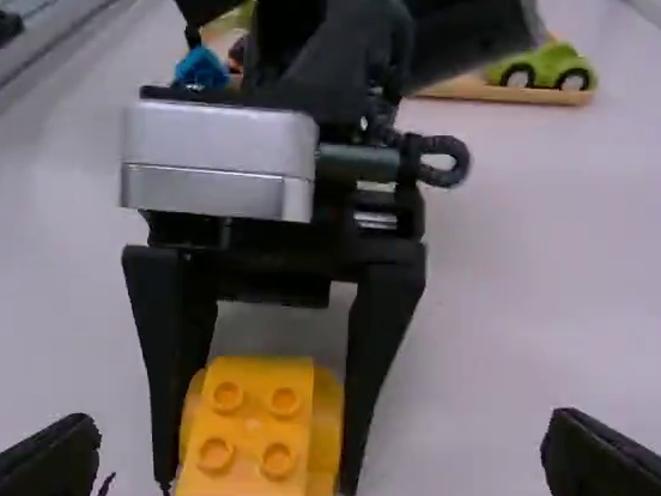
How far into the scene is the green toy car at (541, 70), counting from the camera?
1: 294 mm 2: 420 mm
2
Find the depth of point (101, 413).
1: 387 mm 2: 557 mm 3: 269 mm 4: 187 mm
4
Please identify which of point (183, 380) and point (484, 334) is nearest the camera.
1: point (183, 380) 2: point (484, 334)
1
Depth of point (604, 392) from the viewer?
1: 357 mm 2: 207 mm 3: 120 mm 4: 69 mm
2
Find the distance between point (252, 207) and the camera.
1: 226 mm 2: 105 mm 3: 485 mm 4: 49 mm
2
